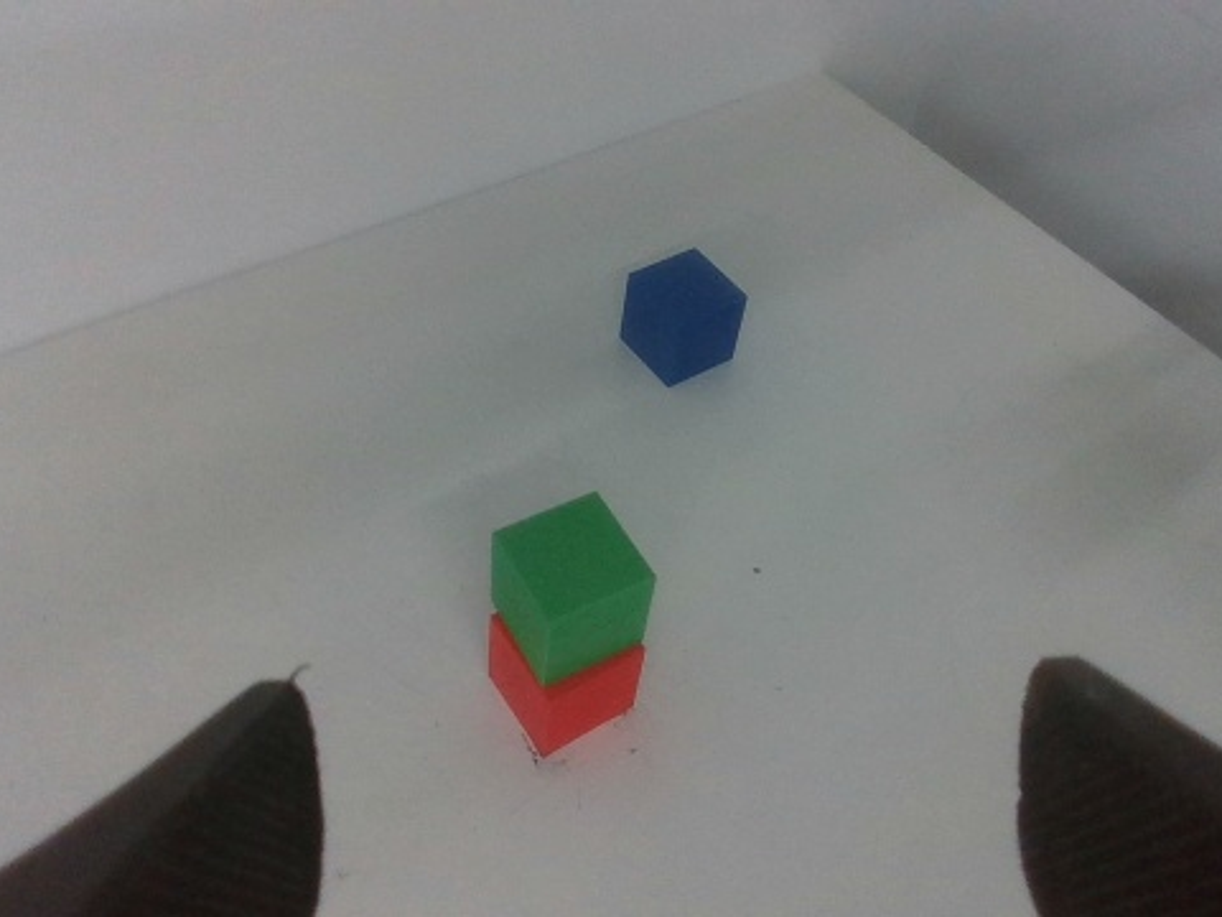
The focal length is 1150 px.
Edge to edge, the blue cube at (686, 301) spans 0.074m.
